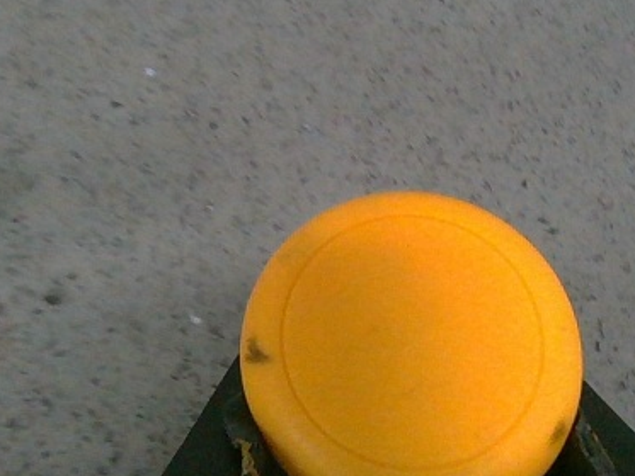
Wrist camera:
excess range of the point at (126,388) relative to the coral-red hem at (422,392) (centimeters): not in frame
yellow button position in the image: (409,356)
